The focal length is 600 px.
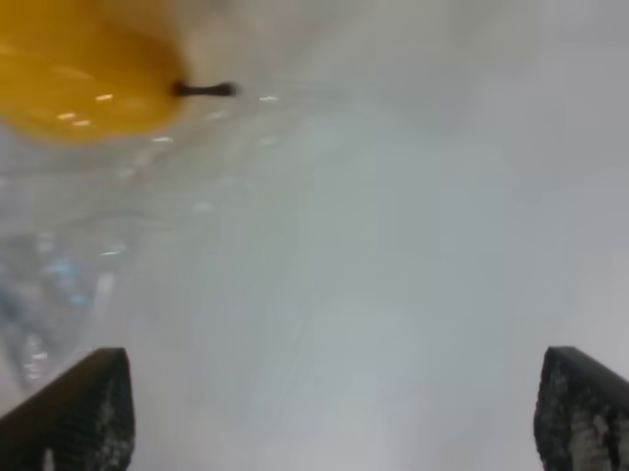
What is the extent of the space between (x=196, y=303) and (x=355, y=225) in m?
0.092

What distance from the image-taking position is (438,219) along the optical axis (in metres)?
0.245

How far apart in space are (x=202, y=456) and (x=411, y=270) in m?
0.160

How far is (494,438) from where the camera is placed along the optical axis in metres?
0.269

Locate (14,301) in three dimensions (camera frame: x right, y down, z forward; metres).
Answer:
(-0.163, 0.035, 0.327)

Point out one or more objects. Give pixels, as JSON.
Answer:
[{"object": "pear", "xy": [79, 78]}]

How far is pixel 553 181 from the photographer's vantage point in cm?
22.6

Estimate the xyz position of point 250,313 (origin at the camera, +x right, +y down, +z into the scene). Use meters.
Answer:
(-0.032, 0.037, 0.286)

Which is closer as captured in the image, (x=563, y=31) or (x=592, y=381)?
(x=592, y=381)

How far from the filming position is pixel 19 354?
1.106 ft

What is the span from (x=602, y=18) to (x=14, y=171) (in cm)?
26.5

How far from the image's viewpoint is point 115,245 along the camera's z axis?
295mm

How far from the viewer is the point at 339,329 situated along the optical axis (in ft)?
0.902

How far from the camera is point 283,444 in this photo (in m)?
0.304

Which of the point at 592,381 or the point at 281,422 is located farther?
the point at 281,422

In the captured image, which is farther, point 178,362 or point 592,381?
point 178,362

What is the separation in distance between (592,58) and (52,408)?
19.8cm

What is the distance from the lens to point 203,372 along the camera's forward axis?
1.000 ft
